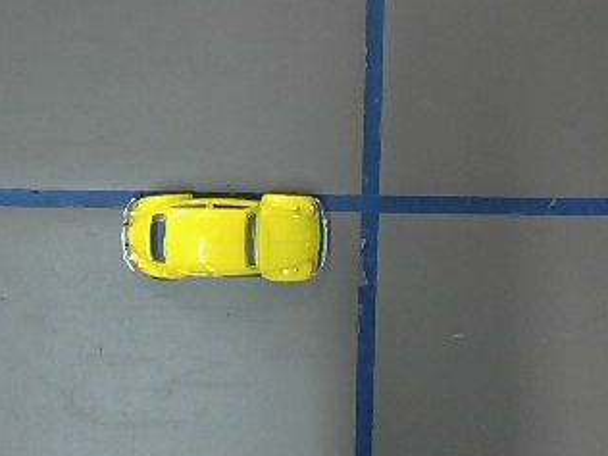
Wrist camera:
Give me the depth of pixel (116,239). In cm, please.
50.5
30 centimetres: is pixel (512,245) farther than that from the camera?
yep
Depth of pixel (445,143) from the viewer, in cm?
50.4
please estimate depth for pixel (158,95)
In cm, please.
49.8
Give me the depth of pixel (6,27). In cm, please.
49.2
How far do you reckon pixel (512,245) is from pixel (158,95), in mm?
217
